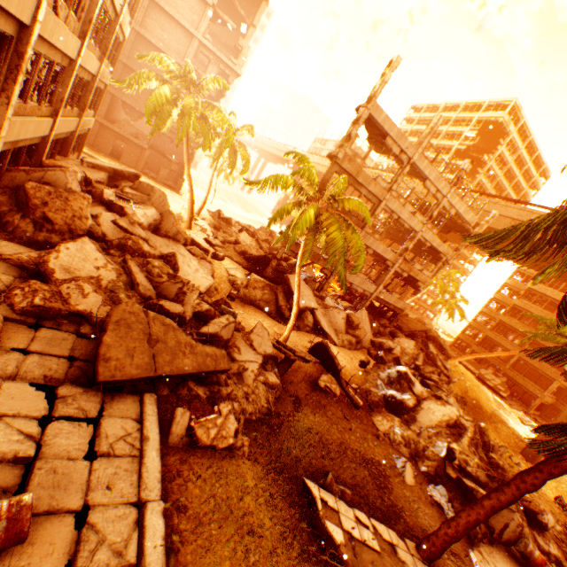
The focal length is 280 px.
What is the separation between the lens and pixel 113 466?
5.12m

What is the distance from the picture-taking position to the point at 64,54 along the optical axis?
32.2 ft

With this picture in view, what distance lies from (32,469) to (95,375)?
1.92 meters

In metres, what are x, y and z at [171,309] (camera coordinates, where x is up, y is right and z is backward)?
(-0.82, -3.51, -8.87)

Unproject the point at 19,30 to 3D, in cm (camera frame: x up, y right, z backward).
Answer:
(596, -621, -668)

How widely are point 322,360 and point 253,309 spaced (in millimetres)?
5144

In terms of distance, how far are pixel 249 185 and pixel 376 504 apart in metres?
12.4

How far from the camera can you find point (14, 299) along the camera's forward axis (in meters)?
6.91

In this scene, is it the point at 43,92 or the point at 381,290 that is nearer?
the point at 43,92

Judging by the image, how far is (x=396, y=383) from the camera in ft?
52.7

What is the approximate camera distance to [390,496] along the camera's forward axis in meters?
9.20

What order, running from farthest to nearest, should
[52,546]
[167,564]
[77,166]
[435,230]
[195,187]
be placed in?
1. [195,187]
2. [435,230]
3. [77,166]
4. [167,564]
5. [52,546]

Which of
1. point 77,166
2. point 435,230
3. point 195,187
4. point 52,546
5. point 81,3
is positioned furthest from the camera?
point 195,187

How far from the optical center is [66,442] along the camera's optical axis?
507cm

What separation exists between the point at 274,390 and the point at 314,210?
24.5 ft

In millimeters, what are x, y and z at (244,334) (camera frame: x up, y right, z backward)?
(-2160, -1672, -12023)

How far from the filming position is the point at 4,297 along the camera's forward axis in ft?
22.7

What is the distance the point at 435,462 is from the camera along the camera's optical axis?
1178 centimetres

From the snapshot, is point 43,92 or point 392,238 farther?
point 392,238

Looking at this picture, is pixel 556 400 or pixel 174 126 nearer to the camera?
pixel 174 126

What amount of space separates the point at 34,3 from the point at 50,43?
240 centimetres

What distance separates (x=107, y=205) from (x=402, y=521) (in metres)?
16.2

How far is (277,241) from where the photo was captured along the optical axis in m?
12.0
